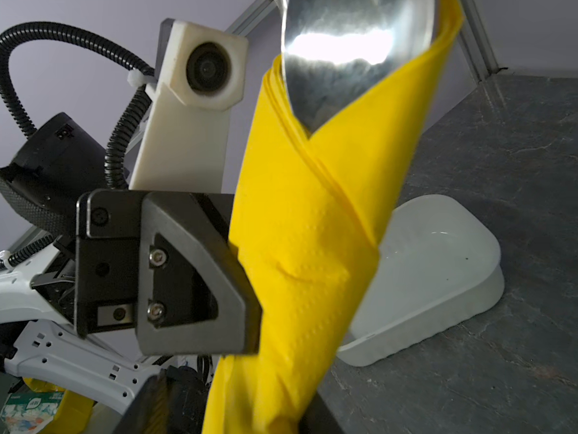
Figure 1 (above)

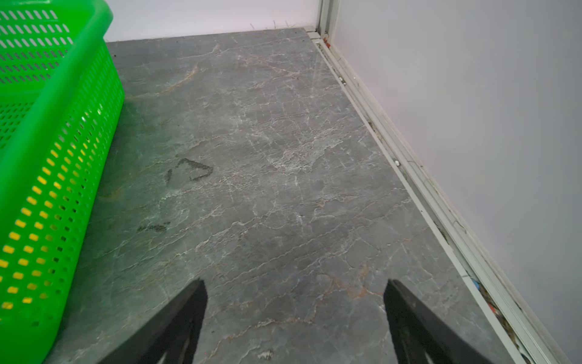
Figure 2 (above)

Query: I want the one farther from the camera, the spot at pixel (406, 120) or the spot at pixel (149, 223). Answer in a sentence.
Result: The farther one is the spot at pixel (406, 120).
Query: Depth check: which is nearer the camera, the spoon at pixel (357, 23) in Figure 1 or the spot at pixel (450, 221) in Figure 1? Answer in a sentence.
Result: The spoon at pixel (357, 23) in Figure 1 is closest.
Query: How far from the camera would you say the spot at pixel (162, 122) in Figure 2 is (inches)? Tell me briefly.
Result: 10.4in.
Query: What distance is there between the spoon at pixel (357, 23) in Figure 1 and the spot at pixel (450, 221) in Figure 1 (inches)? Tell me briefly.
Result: Roughly 19.4in.
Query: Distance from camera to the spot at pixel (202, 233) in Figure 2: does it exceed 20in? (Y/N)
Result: N
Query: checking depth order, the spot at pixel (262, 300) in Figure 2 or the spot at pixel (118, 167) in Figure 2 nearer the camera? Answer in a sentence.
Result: The spot at pixel (262, 300) in Figure 2 is nearer.
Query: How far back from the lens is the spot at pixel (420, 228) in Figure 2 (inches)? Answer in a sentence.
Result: The depth is 8.3in.
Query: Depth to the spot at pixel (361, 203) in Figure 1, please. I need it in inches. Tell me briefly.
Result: Estimated at 2.9in.
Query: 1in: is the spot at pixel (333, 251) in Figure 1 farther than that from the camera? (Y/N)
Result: Y
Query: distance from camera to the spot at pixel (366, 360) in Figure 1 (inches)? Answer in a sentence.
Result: I'd estimate 18.1in.
